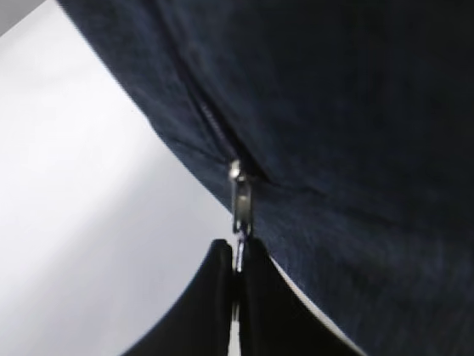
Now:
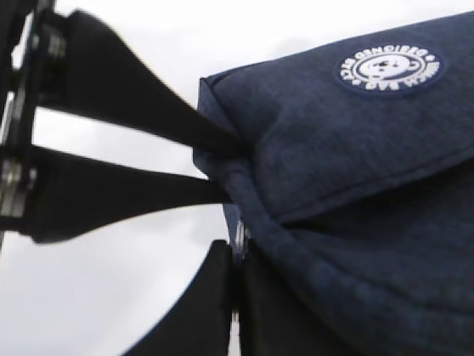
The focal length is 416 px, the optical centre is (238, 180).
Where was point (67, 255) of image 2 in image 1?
[153, 226]
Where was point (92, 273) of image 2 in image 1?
[180, 245]
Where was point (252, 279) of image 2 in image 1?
on the gripper
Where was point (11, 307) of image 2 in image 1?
[90, 288]
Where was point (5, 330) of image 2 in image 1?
[82, 315]
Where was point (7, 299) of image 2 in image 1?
[87, 279]
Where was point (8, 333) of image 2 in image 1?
[84, 319]
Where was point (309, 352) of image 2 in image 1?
on the gripper
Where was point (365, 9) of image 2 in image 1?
out of view
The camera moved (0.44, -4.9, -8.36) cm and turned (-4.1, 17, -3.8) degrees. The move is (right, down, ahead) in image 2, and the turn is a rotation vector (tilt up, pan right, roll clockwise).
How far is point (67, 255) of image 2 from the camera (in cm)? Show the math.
Match in image 1: (153, 226)
Lens distortion: small
With the camera's turn undone = (153, 226) rotated by (4.1, -17, 3.8) degrees = (10, 189)
Parallax in y = 189 - 255 = -66 px
Pixels from centre = 189 - 180 = 9 px
Depth = (focal length * move down - pixels from centre * move ahead) / parallax = (416 * (-4.9) - 9 * (-8.36)) / (-66) = (-2038.4 - (-75.24)) / (-66) = -1963.16 / (-66) = 29.7 cm
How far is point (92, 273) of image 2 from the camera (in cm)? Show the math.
Match in image 1: (180, 245)
Lens distortion: small
With the camera's turn undone = (180, 245) rotated by (4.1, -17, 3.8) degrees = (42, 211)
Parallax in y = 211 - 273 = -62 px
Pixels from centre = 211 - 180 = 31 px
Depth = (focal length * move down - pixels from centre * move ahead) / parallax = (416 * (-4.9) - 31 * (-8.36)) / (-62) = (-2038.4 - (-259.16)) / (-62) = -1779.24 / (-62) = 28.7 cm
